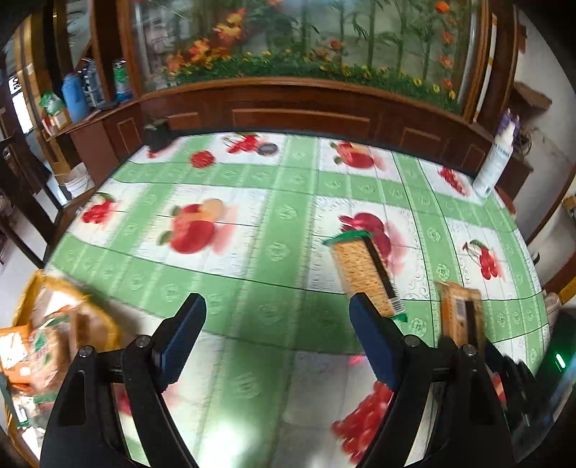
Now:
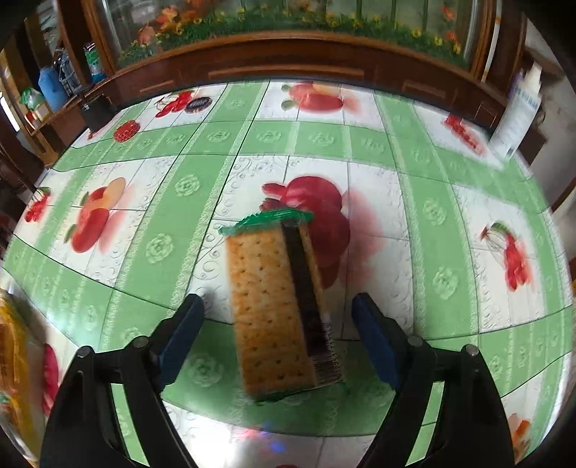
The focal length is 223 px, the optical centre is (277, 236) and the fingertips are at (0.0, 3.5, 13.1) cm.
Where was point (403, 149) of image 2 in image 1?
[413, 195]
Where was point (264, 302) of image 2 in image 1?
[362, 275]
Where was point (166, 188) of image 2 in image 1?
[270, 212]
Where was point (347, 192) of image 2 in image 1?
[386, 223]
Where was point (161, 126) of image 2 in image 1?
[239, 162]
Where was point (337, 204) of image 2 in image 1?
[382, 229]
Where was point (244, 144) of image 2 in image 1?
[318, 188]
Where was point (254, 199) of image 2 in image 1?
[335, 225]
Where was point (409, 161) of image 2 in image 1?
[417, 203]
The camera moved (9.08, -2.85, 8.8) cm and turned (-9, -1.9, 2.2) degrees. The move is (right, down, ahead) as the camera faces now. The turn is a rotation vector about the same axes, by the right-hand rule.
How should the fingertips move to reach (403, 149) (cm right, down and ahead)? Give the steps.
Match in image 1: (413, 195)
Lens distortion: too large to triangulate
Depth ~ 17.7 cm
Right of the camera ~ 12.1 cm
Down from the camera ~ -8.4 cm
Offset = (right, down, depth) - fingertips = (12.1, -8.4, 17.7) - (0.0, 3.5, 13.1) = (12.1, -11.9, 4.6) cm
Is that point where the fingertips would close? no
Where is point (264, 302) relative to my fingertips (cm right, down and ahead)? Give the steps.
Match in image 1: (362, 275)
Lens distortion: too large to triangulate
Depth ~ 10.1 cm
Right of the camera = (x - centre x) * depth / focal length = (264 - 277) * 10.1 / 223 = -0.6 cm
Down from the camera = (y - centre y) * depth / focal length = (302 - 236) * 10.1 / 223 = 3.0 cm
Offset = (right, down, depth) - fingertips = (-0.6, 3.0, 10.1) - (0.0, 3.5, 13.1) = (-0.6, -0.5, -3.0) cm
Is that point where the fingertips would close? maybe
